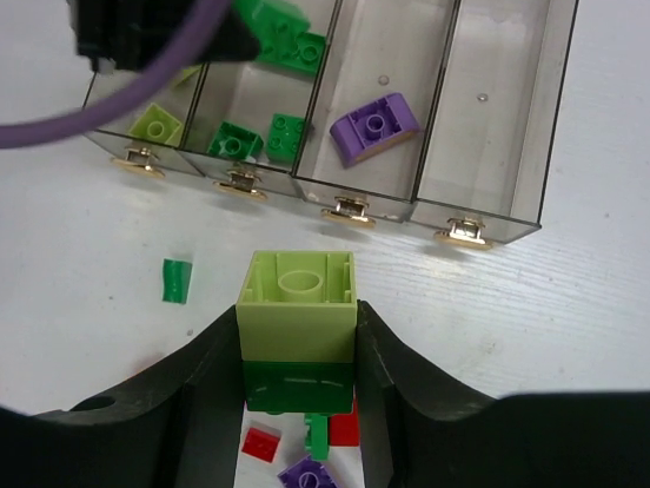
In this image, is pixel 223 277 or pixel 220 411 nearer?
pixel 220 411

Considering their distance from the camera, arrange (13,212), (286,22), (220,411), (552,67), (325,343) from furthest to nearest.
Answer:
(13,212) → (552,67) → (286,22) → (325,343) → (220,411)

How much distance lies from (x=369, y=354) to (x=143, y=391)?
0.152ft

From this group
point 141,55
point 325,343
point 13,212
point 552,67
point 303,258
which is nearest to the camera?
point 325,343

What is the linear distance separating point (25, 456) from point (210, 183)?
13.51 inches

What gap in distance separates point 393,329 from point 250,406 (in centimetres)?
21.5

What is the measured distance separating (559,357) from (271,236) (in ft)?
0.752

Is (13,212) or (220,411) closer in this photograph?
(220,411)

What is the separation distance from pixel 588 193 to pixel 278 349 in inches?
12.28

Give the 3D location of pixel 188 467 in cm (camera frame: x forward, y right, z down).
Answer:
(7.6, -2.3, 3.7)

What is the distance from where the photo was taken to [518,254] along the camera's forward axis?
347 millimetres

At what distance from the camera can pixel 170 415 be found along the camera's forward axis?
0.229 ft

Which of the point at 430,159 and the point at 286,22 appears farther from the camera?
the point at 430,159

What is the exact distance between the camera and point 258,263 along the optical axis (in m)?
0.146

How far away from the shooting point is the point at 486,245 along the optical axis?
31.0cm

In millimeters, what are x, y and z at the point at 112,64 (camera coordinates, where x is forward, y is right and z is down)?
(217, -100, -85)

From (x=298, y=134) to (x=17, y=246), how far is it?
24.7cm

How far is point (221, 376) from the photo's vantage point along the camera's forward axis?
0.101m

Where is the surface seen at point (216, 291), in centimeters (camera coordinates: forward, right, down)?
(35.6, -8.4, 3.7)

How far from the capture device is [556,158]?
35.6 centimetres

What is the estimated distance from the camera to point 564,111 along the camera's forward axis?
1.188 ft

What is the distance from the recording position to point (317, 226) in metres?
0.359

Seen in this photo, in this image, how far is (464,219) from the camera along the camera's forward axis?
30.8cm
